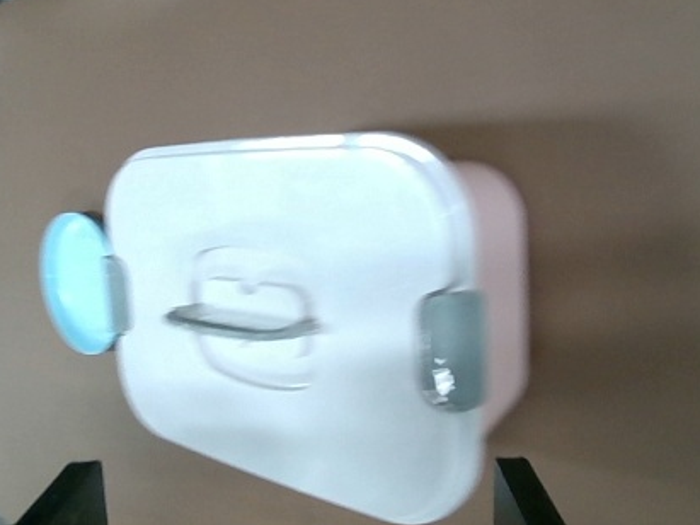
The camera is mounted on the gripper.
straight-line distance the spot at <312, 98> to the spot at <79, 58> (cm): 38.0
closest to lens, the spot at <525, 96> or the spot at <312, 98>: spot at <525, 96>
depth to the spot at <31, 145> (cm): 89.7
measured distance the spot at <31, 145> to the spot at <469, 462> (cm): 77.9
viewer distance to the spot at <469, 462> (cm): 37.3
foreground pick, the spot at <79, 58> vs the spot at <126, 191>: spot at <126, 191>
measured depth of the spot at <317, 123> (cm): 58.4
